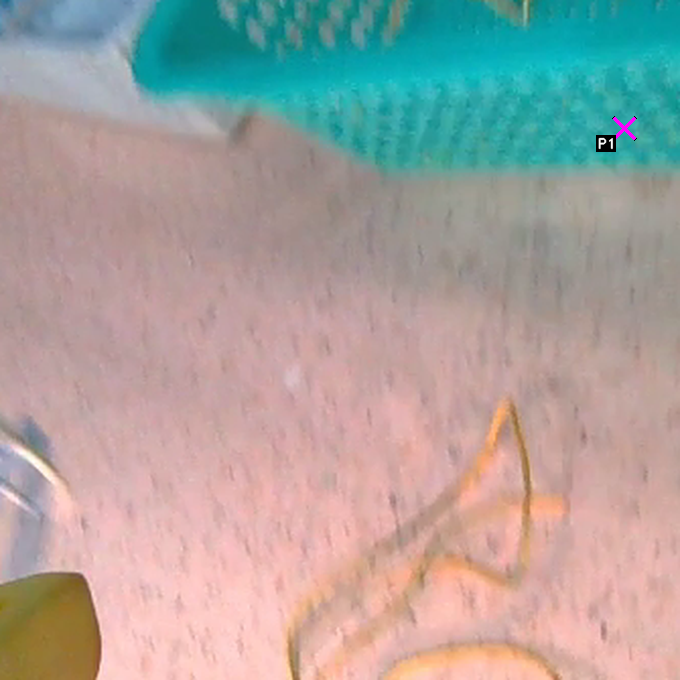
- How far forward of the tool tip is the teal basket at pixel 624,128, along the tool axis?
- 16.9 cm
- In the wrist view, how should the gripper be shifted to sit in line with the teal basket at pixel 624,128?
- right 6.4 cm / up 1.8 cm
